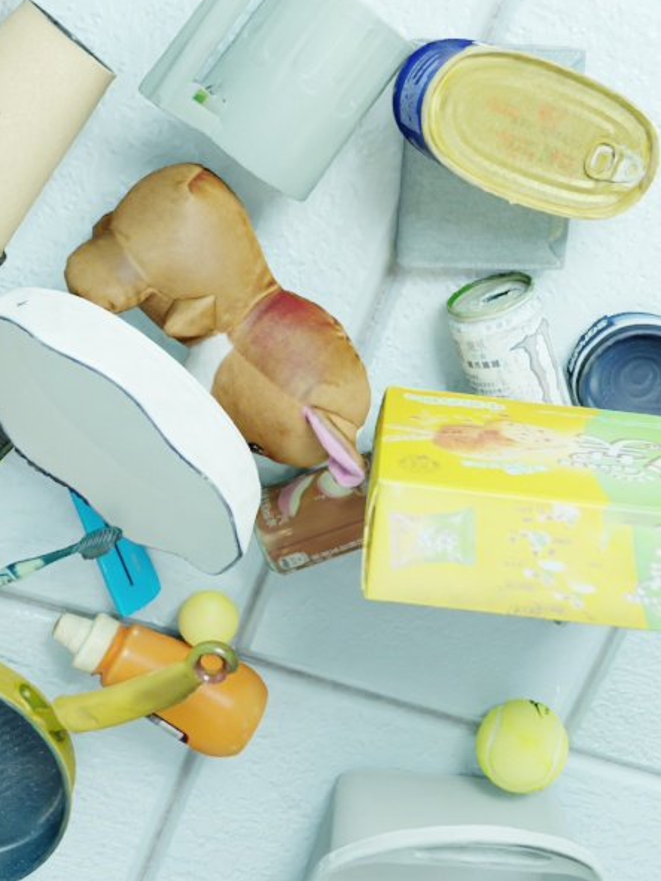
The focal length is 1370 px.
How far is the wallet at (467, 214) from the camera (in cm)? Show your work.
Endpoints: (522, 47), (521, 272)
Actual size ≈ 13.0 cm
Apparent size = √((522 - 521)² + (272 - 47)²) = 225 px
Depth = focal length × actual size / apparent size = 1370 × 13.0 / 225 = 79.2 cm
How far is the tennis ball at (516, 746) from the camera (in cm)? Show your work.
Endpoints: (521, 698), (521, 794)
Actual size ≈ 6.8 cm
Apparent size = 794 - 698 = 96 px
Depth = focal length × actual size / apparent size = 1370 × 6.8 / 96 = 97.0 cm
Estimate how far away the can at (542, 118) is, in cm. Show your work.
Endpoints: (396, 76), (652, 182)
Actual size ≈ 14.9 cm
Apparent size = √((652 - 396)² + (182 - 76)²) = 277 px
Depth = focal length × actual size / apparent size = 1370 × 14.9 / 277 = 73.7 cm
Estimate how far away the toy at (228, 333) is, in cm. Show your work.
Endpoints: (92, 231), (367, 471)
Actual size ≈ 20.5 cm
Apparent size = √((367 - 92)² + (471 - 231)²) = 365 px
Depth = focal length × actual size / apparent size = 1370 × 20.5 / 365 = 76.9 cm
